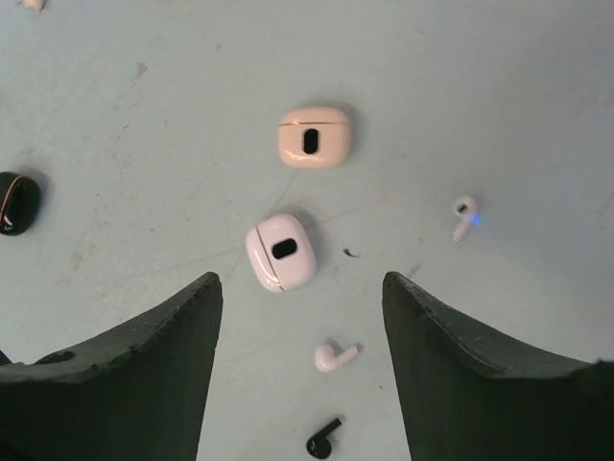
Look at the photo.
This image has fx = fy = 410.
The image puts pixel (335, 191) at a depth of 314 millimeters.
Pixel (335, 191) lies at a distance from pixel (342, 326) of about 100 millimeters.
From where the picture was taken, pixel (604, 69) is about 291 millimeters away.
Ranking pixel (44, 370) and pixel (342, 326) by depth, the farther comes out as pixel (342, 326).
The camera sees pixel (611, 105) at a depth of 288 millimeters.
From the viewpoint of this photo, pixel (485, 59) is 305 millimeters away.
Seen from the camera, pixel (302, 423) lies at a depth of 302 millimeters.
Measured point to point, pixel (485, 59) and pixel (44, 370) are 331 millimeters apart.
